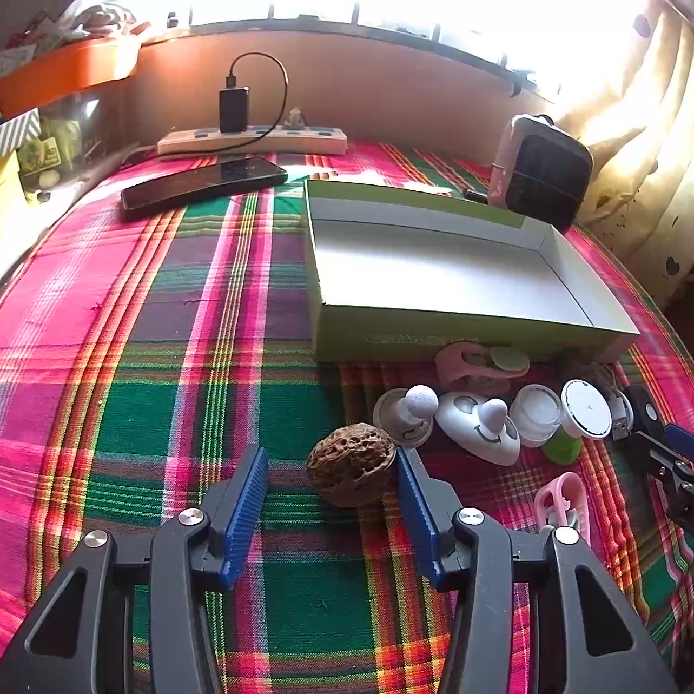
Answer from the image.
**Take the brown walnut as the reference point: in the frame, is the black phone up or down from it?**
Up.

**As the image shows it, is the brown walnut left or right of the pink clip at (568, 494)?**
Left.

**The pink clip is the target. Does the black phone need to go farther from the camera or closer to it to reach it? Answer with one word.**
Closer.

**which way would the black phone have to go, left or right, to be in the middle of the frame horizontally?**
Right.

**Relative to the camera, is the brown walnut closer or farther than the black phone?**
Closer.

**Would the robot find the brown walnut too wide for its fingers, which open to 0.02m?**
Yes.

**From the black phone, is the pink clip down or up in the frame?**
Down.

